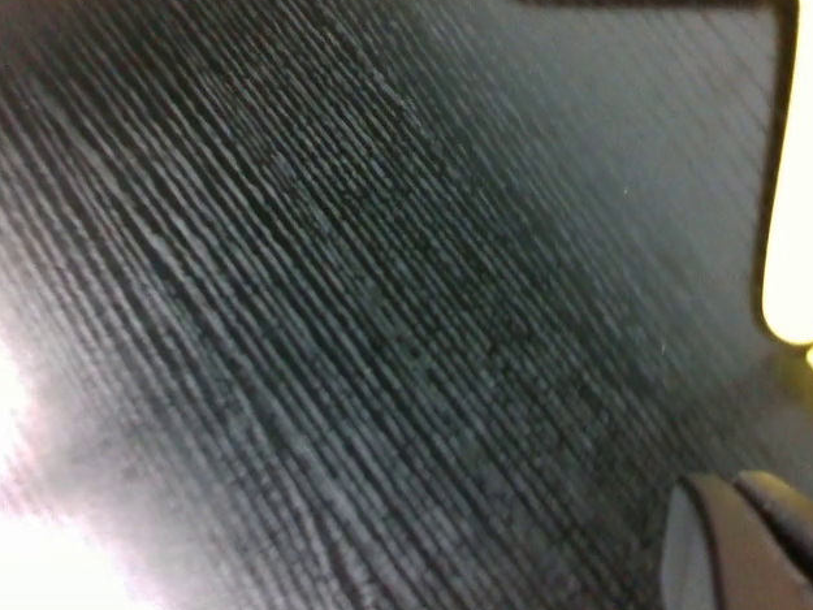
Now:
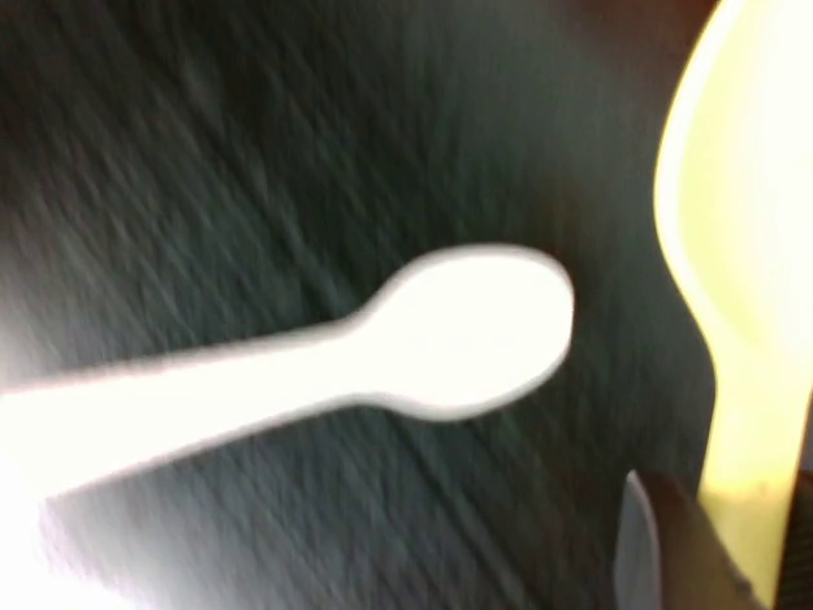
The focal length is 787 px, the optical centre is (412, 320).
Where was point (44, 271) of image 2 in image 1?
out of view
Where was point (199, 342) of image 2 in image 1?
out of view
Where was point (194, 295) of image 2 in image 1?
out of view
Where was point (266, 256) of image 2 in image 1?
out of view
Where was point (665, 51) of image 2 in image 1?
out of view
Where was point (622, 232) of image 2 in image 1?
out of view
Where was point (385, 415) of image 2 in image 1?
out of view
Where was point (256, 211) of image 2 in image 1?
out of view
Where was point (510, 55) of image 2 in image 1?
out of view
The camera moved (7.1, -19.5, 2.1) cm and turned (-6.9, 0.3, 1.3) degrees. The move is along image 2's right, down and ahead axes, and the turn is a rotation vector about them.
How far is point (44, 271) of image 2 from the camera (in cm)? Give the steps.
Same point in image 1: out of view, so can't triangulate
Depth ≈ 23.2 cm
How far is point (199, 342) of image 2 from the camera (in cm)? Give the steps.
Same point in image 1: out of view, so can't triangulate
Depth ≈ 23.1 cm
